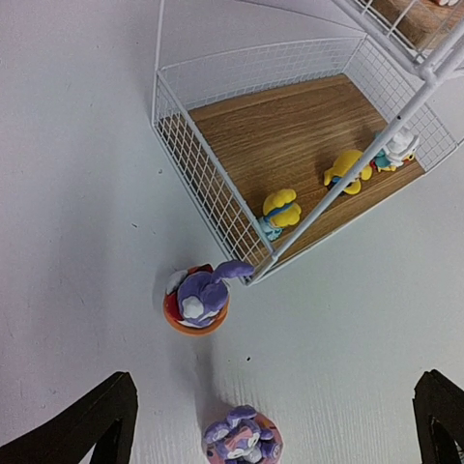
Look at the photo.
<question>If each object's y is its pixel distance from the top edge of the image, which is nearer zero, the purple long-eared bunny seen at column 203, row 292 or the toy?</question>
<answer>The toy</answer>
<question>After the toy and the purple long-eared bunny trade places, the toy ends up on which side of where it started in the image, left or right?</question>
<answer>Left</answer>
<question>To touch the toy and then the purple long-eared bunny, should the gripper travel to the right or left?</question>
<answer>Left</answer>
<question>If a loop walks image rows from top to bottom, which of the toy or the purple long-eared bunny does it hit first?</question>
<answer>The toy</answer>
